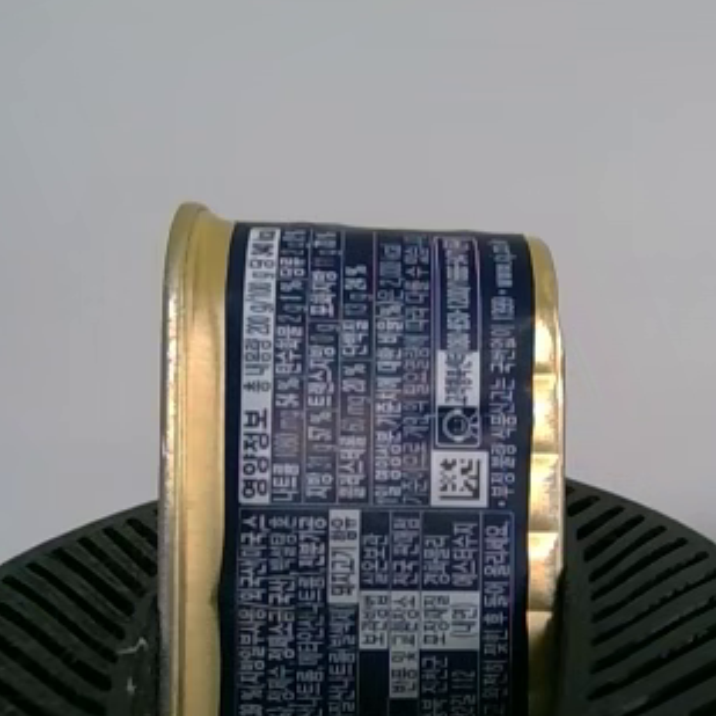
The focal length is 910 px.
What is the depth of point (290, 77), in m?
0.36
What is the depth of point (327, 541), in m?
0.10
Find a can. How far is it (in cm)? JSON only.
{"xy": [364, 381], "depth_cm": 10.3}
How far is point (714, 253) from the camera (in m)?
0.51
